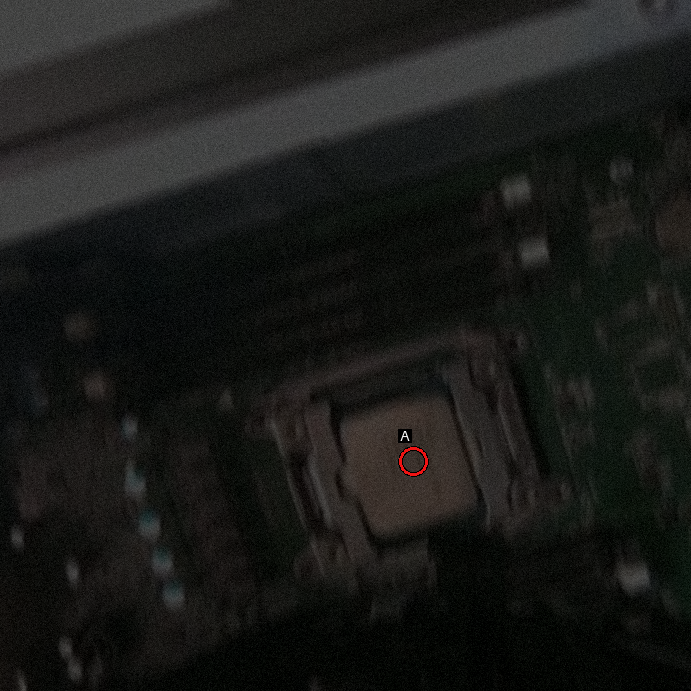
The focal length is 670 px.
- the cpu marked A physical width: 4.5 cm
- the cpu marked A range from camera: 23.1 cm
